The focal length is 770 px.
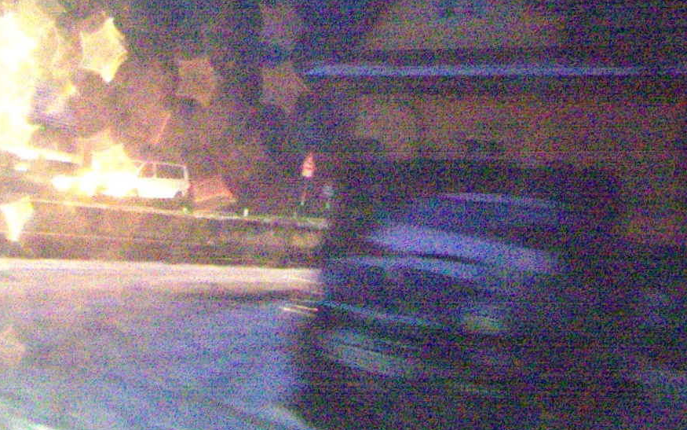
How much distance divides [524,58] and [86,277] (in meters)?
7.72

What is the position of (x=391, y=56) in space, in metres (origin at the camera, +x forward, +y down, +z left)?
(13.73, -2.65, -0.80)

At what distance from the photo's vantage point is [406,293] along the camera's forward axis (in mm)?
4961

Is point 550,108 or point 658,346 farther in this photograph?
point 550,108

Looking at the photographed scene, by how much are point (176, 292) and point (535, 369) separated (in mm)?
7603

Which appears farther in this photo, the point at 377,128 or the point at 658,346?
the point at 377,128

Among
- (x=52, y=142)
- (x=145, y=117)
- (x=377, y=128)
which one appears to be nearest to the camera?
(x=377, y=128)

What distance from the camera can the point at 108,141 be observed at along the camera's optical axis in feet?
182

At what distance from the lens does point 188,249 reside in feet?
78.7

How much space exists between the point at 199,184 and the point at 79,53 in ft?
63.0

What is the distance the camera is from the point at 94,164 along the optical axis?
147ft

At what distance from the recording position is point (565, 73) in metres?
11.9

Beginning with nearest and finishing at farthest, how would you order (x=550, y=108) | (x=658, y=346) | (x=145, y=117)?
(x=658, y=346) → (x=550, y=108) → (x=145, y=117)

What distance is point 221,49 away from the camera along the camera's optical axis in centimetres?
4986

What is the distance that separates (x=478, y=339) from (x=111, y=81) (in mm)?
53696

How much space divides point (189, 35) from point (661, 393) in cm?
4952

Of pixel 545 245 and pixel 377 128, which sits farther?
pixel 377 128

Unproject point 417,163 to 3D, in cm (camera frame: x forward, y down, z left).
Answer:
(1341, -85, -121)

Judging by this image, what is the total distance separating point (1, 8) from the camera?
176 ft

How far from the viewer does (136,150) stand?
53.8m

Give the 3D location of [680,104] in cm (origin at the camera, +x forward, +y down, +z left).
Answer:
(1169, -151, -470)

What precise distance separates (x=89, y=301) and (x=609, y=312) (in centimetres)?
595

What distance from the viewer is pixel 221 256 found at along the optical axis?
23.7m
